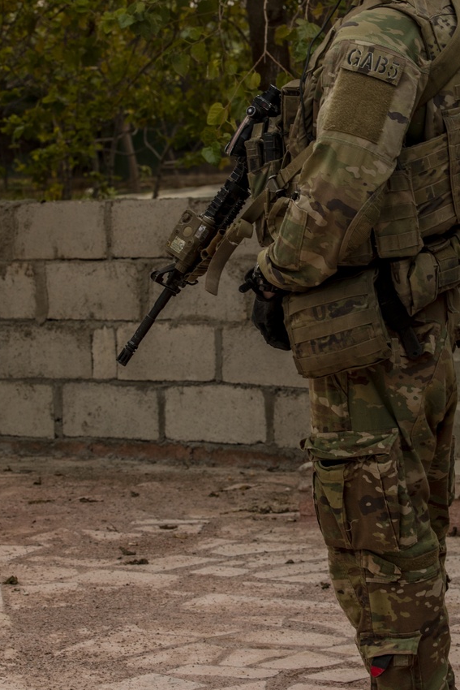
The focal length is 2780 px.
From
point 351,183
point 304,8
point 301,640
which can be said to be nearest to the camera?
point 351,183

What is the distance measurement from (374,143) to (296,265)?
0.35 meters

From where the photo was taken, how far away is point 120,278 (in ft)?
43.6

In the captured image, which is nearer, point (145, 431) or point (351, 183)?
point (351, 183)

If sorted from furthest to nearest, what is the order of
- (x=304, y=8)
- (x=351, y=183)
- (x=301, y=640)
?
(x=304, y=8)
(x=301, y=640)
(x=351, y=183)

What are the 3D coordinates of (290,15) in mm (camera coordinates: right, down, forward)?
(304, -1670, 14090)

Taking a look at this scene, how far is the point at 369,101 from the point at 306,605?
142 inches

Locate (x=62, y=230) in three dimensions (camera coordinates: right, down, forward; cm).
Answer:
(-81, -55, 1348)

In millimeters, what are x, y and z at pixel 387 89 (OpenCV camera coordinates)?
(327, -530, 5769)

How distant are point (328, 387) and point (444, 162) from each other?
22.0 inches

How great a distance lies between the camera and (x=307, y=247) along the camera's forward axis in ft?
19.3

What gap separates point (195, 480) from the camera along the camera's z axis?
12.6m

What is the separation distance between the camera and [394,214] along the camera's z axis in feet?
19.6

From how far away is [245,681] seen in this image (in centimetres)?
772

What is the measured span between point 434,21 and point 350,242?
592mm

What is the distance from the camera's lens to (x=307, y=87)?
6.23m

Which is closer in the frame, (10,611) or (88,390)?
(10,611)

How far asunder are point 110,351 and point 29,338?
20.6 inches

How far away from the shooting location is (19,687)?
7.71 metres

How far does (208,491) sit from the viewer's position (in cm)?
1223

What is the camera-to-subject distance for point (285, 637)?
848 cm

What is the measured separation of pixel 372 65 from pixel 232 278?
23.3ft
